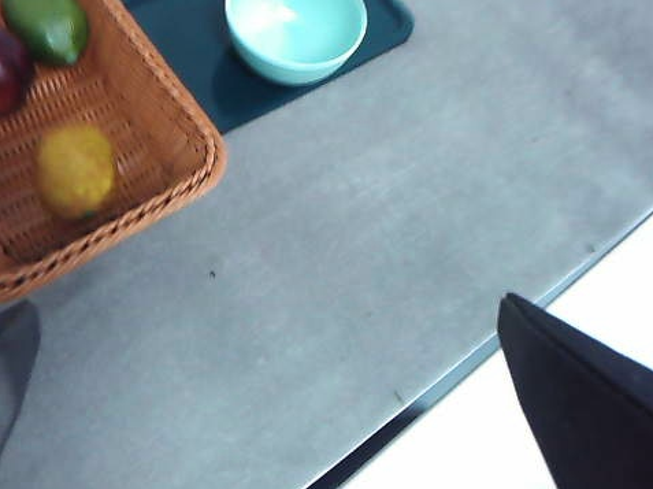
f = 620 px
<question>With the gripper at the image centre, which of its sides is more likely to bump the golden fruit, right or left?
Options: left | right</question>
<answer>left</answer>
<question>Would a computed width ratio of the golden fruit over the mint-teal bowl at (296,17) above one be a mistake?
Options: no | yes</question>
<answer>yes</answer>
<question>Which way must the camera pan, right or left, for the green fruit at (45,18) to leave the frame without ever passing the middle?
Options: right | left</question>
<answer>right</answer>
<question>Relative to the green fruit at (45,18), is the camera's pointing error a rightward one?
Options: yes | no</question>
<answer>yes</answer>
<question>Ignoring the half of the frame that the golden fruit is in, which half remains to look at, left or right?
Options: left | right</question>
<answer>right</answer>
